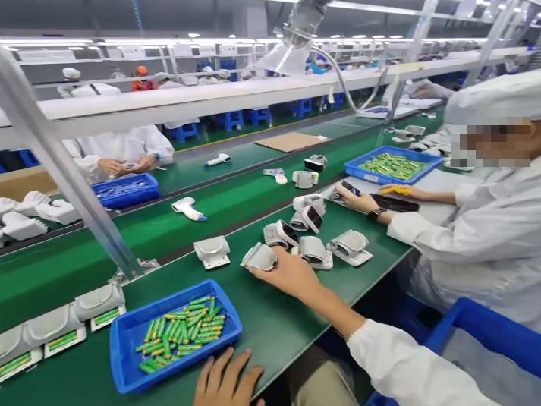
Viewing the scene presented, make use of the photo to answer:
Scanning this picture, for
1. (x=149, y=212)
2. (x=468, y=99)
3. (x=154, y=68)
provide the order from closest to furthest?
1. (x=468, y=99)
2. (x=149, y=212)
3. (x=154, y=68)

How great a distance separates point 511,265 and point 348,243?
0.404 m

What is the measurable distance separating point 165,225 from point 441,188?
96.5 cm

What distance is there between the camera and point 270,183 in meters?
1.016

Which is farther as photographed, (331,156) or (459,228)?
(331,156)

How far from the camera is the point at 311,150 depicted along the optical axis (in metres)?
1.351

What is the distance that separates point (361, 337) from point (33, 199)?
3.760 ft

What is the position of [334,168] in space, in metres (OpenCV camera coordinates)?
(0.292, -0.220, 1.155)

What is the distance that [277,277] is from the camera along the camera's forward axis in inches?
19.91

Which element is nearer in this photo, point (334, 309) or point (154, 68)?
point (334, 309)

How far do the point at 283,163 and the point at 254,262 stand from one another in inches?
30.25

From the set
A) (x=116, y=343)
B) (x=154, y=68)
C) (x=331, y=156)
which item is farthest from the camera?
(x=154, y=68)

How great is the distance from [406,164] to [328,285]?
936 millimetres

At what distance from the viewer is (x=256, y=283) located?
61.8 cm

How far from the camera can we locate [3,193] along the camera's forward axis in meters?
1.289

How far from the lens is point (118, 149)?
111.4cm

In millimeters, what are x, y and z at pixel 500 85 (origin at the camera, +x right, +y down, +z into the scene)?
(430, -299, 497)

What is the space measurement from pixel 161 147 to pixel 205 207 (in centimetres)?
68.0

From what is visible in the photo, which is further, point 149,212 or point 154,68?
point 154,68

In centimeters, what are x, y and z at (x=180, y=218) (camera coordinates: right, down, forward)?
(-30.7, 6.7, 79.1)

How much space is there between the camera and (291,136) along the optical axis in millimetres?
1642

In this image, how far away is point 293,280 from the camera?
49.9 centimetres

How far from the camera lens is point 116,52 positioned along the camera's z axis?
2.970 meters
